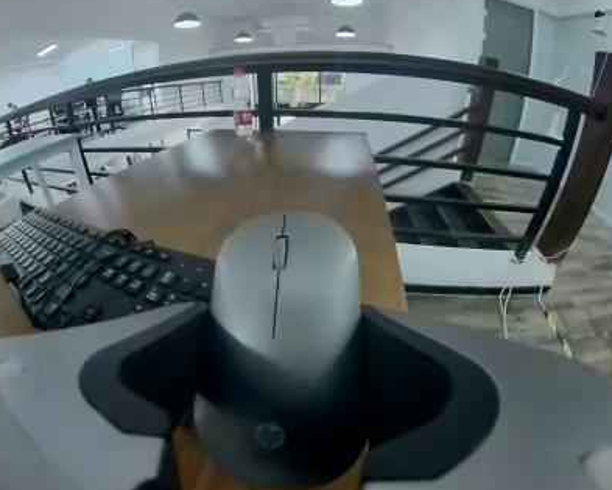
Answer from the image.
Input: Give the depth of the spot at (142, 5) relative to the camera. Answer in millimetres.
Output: 2622 mm
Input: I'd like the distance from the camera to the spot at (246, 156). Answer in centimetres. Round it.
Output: 54 cm
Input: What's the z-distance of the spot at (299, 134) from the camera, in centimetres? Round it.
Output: 72 cm
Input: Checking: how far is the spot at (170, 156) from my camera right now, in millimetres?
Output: 542 mm
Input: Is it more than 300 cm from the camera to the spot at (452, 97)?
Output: no
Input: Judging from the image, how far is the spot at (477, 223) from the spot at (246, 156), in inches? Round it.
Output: 74 in
